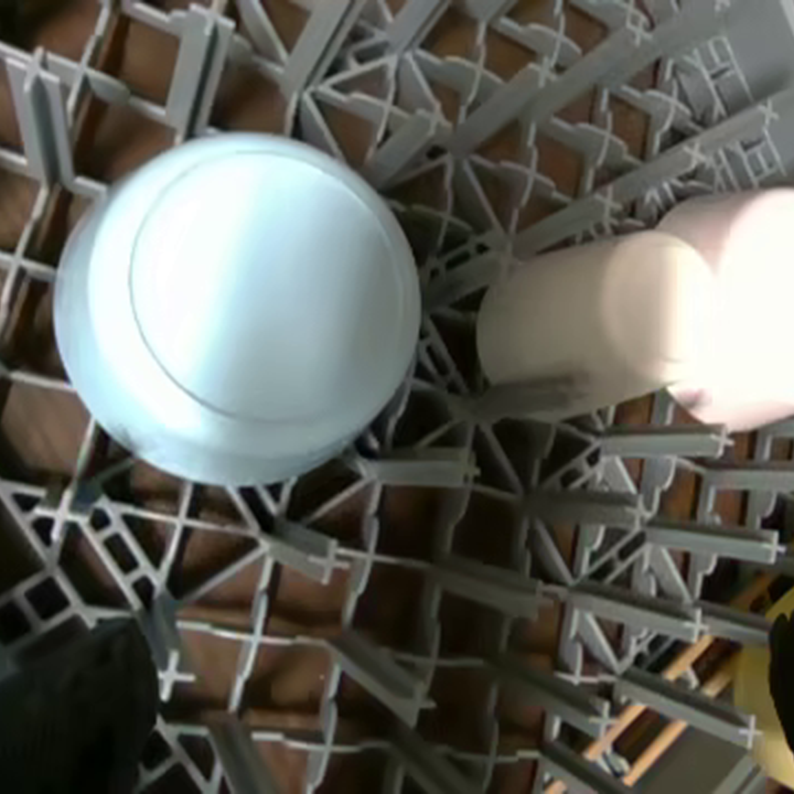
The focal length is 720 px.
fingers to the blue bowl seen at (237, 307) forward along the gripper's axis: 12.3 cm
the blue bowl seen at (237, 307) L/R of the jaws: left
